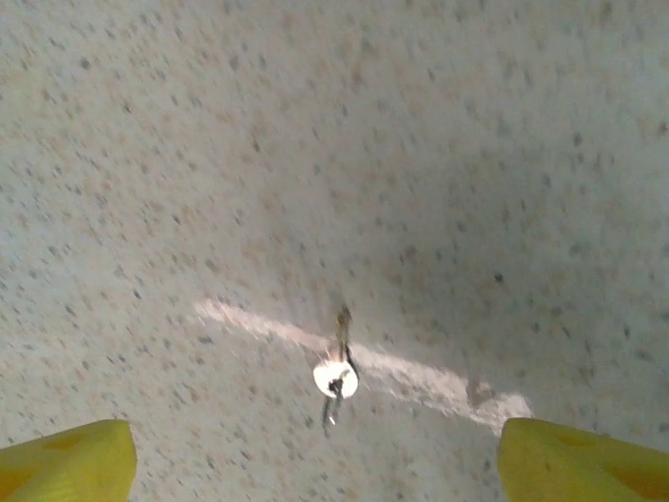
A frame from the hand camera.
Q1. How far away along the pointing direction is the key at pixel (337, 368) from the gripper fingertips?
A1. 5.1 centimetres

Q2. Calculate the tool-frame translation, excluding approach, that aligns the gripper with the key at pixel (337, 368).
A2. right: 0.8 centimetres, down: 2.1 centimetres

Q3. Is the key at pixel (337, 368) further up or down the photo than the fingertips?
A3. up

